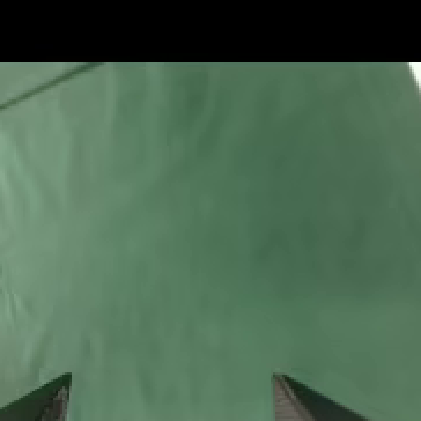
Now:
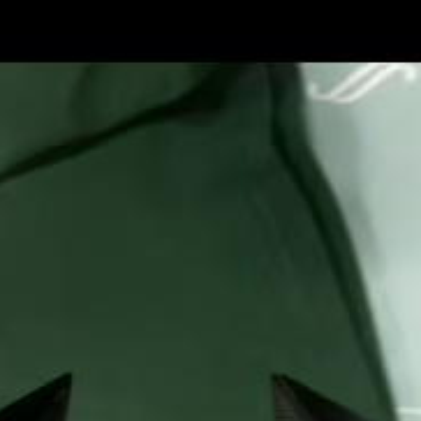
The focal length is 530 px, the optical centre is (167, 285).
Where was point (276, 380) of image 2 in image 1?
on the gripper
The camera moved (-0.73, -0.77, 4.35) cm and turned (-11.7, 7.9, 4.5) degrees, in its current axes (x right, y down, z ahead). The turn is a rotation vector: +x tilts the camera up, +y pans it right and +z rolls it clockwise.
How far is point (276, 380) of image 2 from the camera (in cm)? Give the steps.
Same point in image 1: it moves with the camera, so can't triangulate
Depth by eye ~ 19.1 cm
